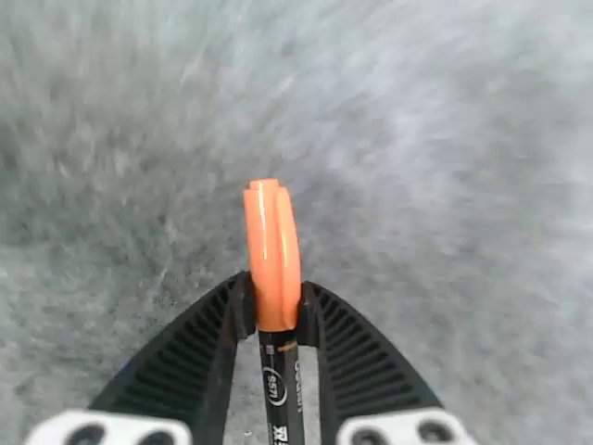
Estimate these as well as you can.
depth from camera for the spot at (208, 323)
A rough figure will do.
~110 mm.
the depth at the spot at (528, 55)? A rough figure will do.
~151 mm.
Any idea how far the spot at (528, 55) is from the spot at (216, 219)? A rough figure will do.
~126 mm.
The spot at (552, 188) — depth? A rough figure will do.
~162 mm.
